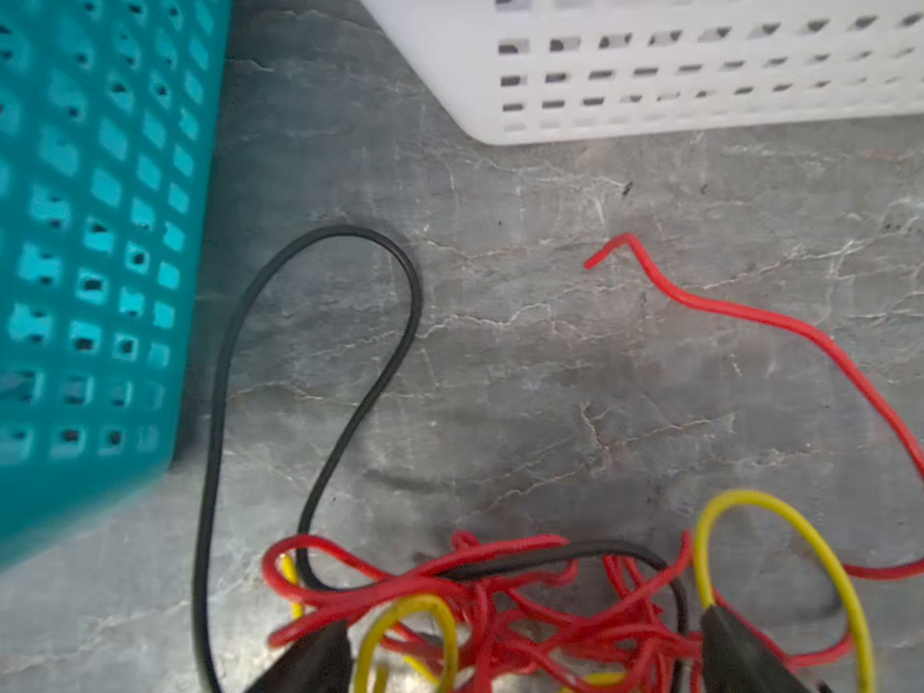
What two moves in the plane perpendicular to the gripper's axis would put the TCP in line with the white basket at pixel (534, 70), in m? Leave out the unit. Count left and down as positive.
-0.003, -0.101

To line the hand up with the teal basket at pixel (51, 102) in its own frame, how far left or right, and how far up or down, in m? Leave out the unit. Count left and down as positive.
0.088, -0.094

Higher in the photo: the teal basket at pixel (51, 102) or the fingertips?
The teal basket at pixel (51, 102).

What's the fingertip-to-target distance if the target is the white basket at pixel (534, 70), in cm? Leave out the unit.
11.6

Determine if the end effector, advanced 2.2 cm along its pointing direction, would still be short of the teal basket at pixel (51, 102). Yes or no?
Yes.

